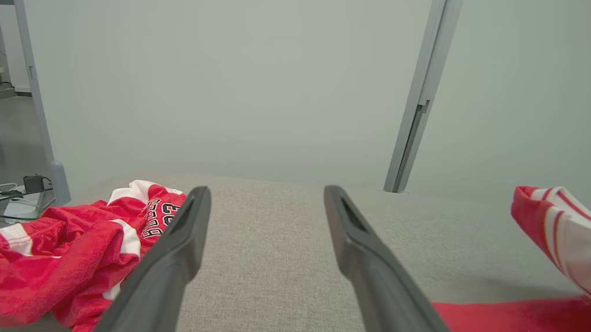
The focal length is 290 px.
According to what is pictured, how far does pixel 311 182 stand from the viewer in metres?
0.830

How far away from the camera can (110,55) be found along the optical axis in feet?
2.197

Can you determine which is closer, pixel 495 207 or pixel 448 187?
pixel 495 207

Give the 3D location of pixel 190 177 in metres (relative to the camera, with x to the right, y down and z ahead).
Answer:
(-0.193, 0.021, 0.521)

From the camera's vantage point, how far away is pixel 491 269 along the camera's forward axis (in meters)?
0.344

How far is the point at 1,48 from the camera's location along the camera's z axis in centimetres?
236.4

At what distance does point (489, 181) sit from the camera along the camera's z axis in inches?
33.68

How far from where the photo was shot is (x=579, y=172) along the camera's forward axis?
844mm

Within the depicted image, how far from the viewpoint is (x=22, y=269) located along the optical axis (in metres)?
0.193

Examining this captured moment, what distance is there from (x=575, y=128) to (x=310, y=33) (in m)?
0.757

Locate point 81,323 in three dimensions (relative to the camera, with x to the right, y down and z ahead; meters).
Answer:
(-0.155, 0.116, 0.197)

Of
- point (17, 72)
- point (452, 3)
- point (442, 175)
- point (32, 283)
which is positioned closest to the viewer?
point (32, 283)

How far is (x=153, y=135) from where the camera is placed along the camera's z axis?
0.759 meters

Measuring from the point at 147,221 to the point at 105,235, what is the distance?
0.119m

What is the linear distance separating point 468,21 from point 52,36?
3.327ft

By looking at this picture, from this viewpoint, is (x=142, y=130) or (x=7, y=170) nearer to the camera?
(x=142, y=130)

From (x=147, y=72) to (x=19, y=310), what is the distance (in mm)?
652

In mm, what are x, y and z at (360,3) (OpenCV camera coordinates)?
(149, -375, 657)

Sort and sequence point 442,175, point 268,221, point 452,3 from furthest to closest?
point 442,175
point 452,3
point 268,221

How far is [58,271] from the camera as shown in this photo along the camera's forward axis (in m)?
0.189

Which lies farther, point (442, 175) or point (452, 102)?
point (442, 175)

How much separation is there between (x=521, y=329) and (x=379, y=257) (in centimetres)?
28.3

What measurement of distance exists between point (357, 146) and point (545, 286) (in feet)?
1.698
